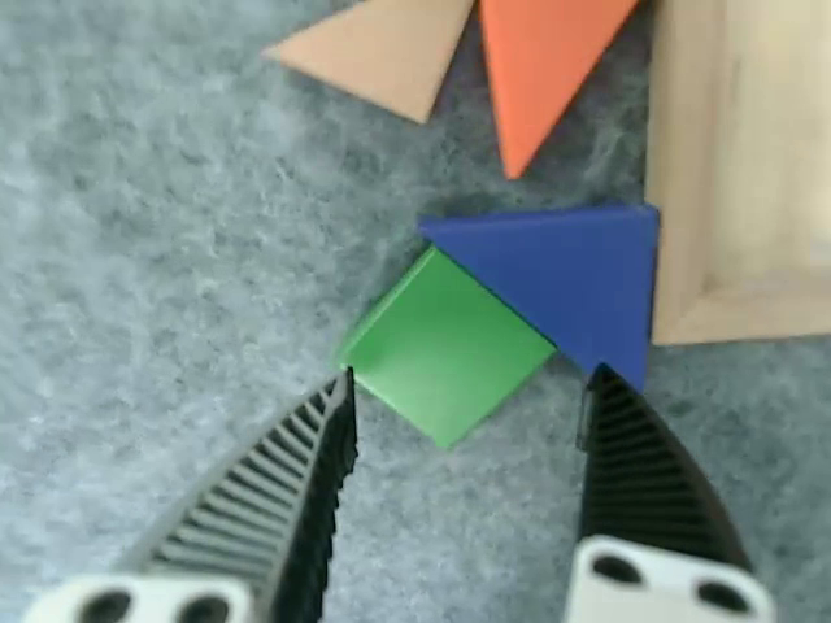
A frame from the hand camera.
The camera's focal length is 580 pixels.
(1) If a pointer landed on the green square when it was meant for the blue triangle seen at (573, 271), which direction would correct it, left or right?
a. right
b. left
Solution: a. right
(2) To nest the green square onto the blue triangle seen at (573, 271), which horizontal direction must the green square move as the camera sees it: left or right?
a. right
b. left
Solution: a. right
